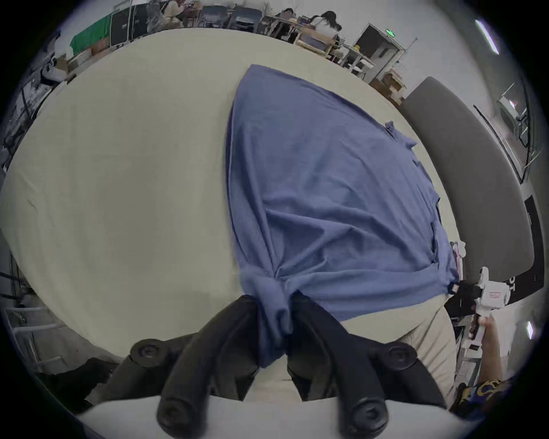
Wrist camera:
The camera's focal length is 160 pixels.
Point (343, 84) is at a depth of 47cm.
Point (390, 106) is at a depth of 79cm.
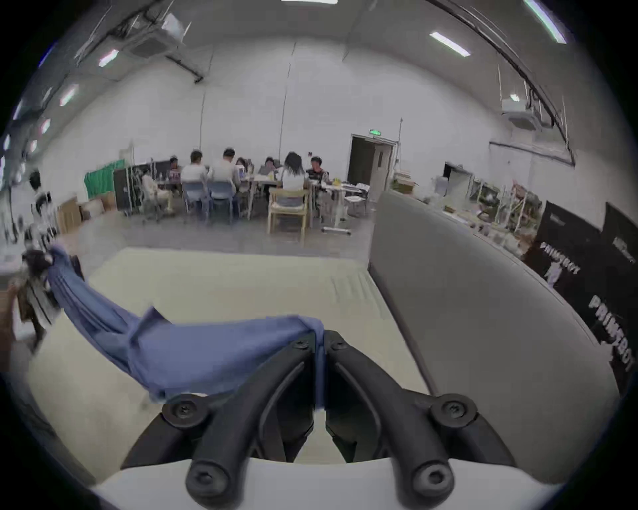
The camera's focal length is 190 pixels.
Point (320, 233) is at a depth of 306cm.
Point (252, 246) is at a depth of 239cm.
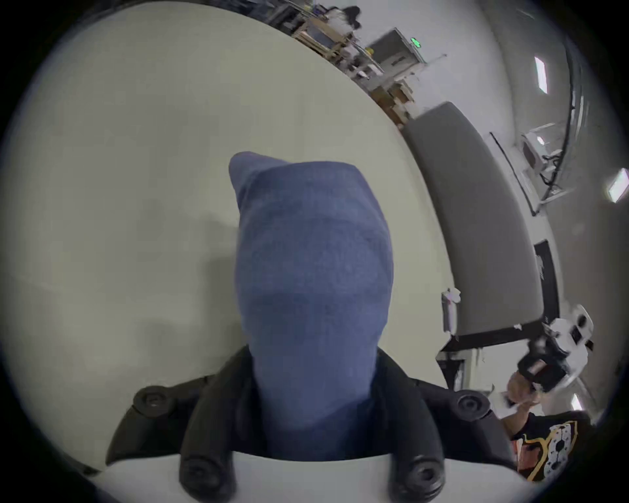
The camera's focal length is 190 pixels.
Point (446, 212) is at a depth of 86cm.
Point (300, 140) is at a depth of 26cm.
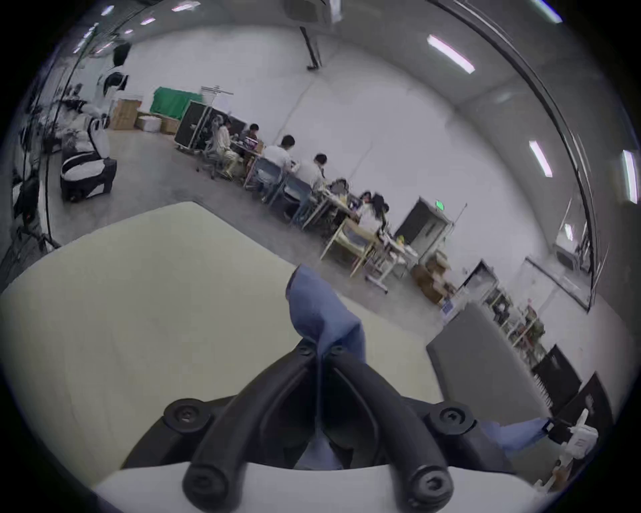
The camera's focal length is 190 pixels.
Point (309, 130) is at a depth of 467cm.
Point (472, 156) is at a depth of 425cm.
